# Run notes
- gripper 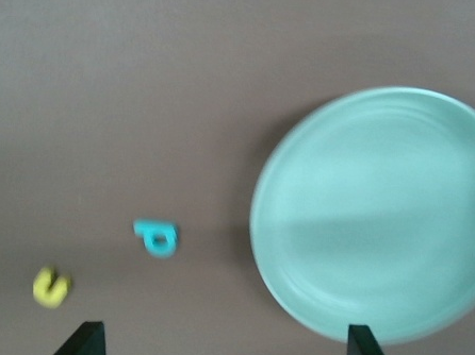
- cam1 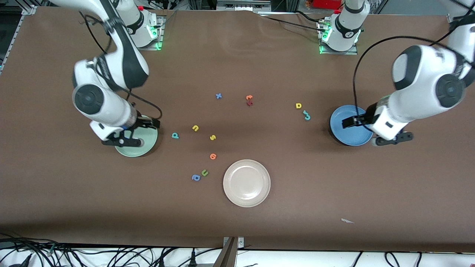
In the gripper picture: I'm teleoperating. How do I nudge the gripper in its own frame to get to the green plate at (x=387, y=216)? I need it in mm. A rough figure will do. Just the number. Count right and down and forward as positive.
114, -16, 160
